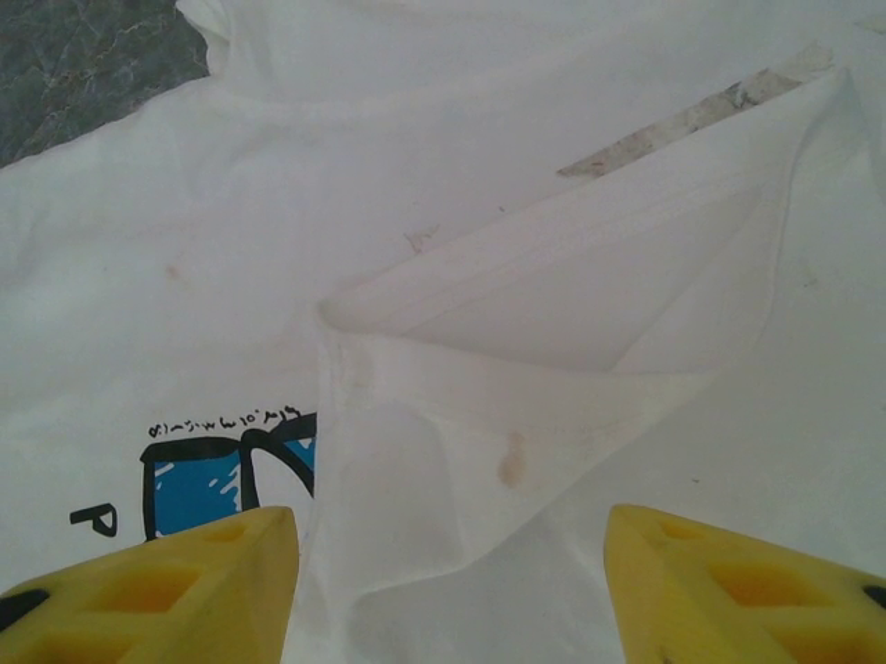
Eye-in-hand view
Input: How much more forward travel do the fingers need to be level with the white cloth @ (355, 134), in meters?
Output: ~0.140 meters
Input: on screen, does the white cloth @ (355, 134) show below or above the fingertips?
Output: above
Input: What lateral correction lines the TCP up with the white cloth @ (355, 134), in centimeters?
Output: left: 3.5 centimeters
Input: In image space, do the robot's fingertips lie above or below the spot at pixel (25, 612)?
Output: above
